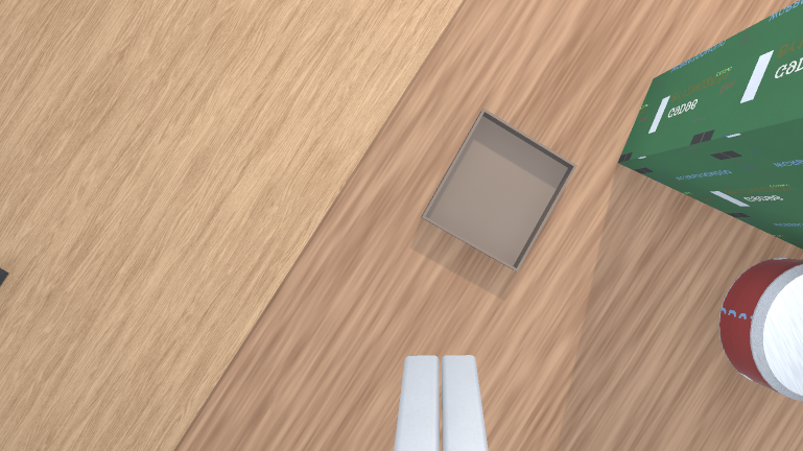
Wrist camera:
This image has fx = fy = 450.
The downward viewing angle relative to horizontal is 89 degrees.
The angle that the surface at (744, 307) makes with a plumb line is 0 degrees.
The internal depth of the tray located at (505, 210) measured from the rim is 1 centimetre.
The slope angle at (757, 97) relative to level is 90 degrees.
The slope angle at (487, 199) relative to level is 0 degrees.
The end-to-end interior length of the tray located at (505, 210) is 7 centimetres.
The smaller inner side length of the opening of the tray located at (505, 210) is 6 centimetres.
